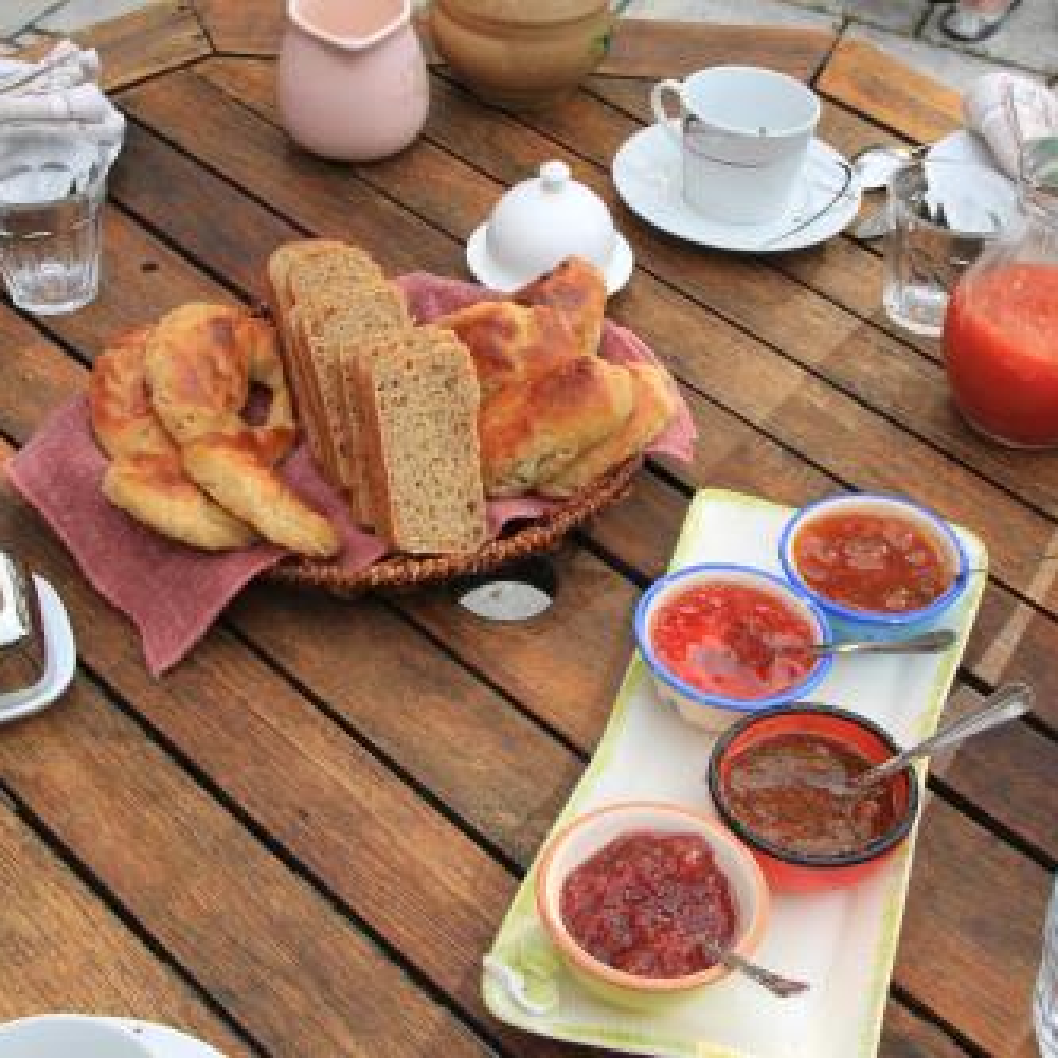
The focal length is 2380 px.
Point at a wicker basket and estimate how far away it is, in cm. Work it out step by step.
Pixel: (474, 560)
Endpoints: (268, 579), (633, 481)
Apparent span = √((633 - 268)² + (579 - 481)²) = 378 px
Real span ≈ 18.9 cm
Depth = focal length × real span / apparent span = 2380 × 18.9 / 378 = 119.0 cm
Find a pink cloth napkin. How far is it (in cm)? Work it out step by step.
Pixel: (217, 579)
Endpoints: (71, 554), (681, 401)
Apparent span = √((681 - 71)² + (554 - 401)²) = 629 px
Real span ≈ 31.2 cm
Depth = focal length × real span / apparent span = 2380 × 31.2 / 629 = 118.1 cm
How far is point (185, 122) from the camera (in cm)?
152.0
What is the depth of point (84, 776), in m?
1.097
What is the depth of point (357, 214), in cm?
145.2
